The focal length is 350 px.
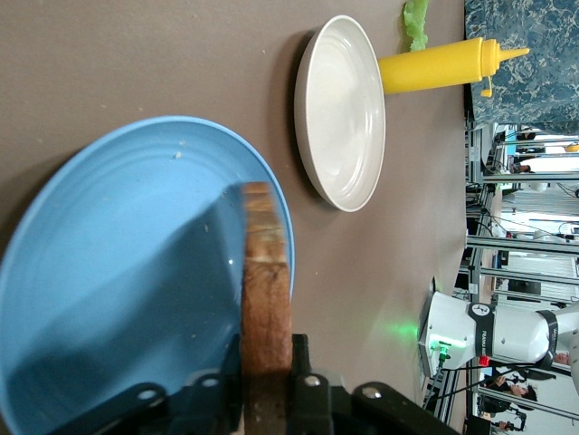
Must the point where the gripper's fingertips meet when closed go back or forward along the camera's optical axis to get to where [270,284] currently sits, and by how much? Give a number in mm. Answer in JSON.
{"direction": "back", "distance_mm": 42}

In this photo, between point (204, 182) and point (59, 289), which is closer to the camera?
point (59, 289)

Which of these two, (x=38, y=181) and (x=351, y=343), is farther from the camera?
(x=351, y=343)

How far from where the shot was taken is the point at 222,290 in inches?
8.87

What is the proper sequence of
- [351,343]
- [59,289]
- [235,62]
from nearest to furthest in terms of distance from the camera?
[59,289], [235,62], [351,343]

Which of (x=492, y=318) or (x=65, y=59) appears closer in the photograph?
(x=65, y=59)

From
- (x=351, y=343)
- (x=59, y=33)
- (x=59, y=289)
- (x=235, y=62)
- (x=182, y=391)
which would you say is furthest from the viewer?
(x=351, y=343)

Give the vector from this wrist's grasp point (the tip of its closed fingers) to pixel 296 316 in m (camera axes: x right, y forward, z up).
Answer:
(0.014, 0.192, -0.035)

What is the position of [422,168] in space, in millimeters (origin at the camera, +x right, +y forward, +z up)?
(287, 773, 118)

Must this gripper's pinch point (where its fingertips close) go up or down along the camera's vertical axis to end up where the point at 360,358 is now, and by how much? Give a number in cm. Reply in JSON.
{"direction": "down", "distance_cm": 14.0}

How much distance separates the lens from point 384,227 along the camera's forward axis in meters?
0.58

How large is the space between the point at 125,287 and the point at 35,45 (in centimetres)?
11.8

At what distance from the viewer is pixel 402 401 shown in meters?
0.11

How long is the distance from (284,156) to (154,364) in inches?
8.17

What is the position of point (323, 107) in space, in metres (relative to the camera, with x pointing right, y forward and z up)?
(0.033, 0.371, 0.121)

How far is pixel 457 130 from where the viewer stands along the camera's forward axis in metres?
1.17

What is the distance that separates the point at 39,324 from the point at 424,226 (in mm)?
813

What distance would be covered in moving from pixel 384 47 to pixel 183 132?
0.46m

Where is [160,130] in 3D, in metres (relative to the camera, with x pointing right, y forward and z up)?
(-0.064, 0.171, 0.045)

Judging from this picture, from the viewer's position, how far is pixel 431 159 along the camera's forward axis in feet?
2.82

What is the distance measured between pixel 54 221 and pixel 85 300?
3.8 cm

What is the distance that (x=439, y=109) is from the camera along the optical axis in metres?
0.90

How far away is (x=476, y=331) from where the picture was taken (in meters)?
0.84

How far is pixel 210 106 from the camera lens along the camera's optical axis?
246mm

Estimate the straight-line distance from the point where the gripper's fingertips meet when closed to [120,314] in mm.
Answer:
75

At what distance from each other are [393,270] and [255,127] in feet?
1.45

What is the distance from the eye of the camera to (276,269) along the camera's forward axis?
12.6cm
